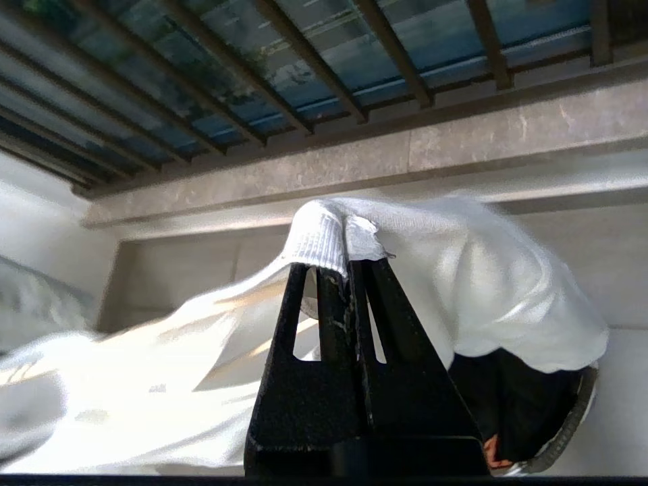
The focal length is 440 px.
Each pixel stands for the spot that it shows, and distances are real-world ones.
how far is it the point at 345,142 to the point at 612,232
55.4 centimetres
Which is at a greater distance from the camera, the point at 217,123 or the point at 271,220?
The point at 271,220
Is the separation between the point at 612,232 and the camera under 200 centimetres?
Yep
